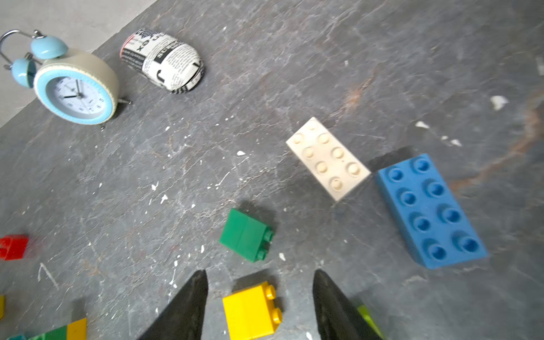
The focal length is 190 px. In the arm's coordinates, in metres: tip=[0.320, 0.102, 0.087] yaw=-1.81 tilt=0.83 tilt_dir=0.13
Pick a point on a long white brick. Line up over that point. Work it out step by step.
Long white brick: pixel (327, 157)
Where the gripper would land: (295, 259)
Offset right in the image: about 0.033 m
Offset up in the image: about 0.074 m
Image right, in the arm's axes = (cos(yaw), sin(yaw)) = (cos(-1.81), sin(-1.81)) = (-0.237, -0.972)
Image up, in the arm's axes = (-sin(yaw), cos(yaw)) = (0.972, -0.237)
Move = offset right * image right + offset up * image up = 0.033 * (-0.237, -0.972) + 0.074 * (0.972, -0.237) = (0.064, -0.050) m
Target = tip + move = (0.320, 0.102) + (0.064, -0.050) = (0.384, 0.052) m
Length of the move = sqrt(0.064^2 + (-0.050)^2) = 0.081 m
Lined up already (within 0.02 m)? 0.081 >= 0.02, so no
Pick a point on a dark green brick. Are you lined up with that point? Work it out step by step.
Dark green brick: pixel (246, 235)
Where the gripper would land: (295, 259)
Offset right in the image: about -0.040 m
Offset up in the image: about 0.018 m
Image right, in the arm's axes = (cos(yaw), sin(yaw)) = (cos(-1.81), sin(-1.81)) = (-0.237, -0.972)
Image up, in the arm's axes = (-sin(yaw), cos(yaw)) = (0.972, -0.237)
Move = offset right * image right + offset up * image up = -0.040 * (-0.237, -0.972) + 0.018 * (0.972, -0.237) = (0.027, 0.035) m
Target = tip + move = (0.320, 0.102) + (0.027, 0.035) = (0.347, 0.137) m
Length of the move = sqrt(0.027^2 + 0.035^2) = 0.044 m
Lined up (within 0.02 m)? 0.044 >= 0.02, so no
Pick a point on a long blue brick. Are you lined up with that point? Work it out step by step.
Long blue brick: pixel (429, 212)
Where the gripper would land: (295, 259)
Offset right in the image: about 0.092 m
Offset up in the image: about 0.033 m
Image right, in the arm's axes = (cos(yaw), sin(yaw)) = (cos(-1.81), sin(-1.81)) = (-0.237, -0.972)
Image up, in the arm's axes = (-sin(yaw), cos(yaw)) = (0.972, -0.237)
Move = offset right * image right + offset up * image up = 0.092 * (-0.237, -0.972) + 0.033 * (0.972, -0.237) = (0.010, -0.097) m
Target = tip + move = (0.320, 0.102) + (0.010, -0.097) = (0.330, 0.005) m
Length of the move = sqrt(0.010^2 + (-0.097)^2) = 0.098 m
Lined up (within 0.02 m)? 0.098 >= 0.02, so no
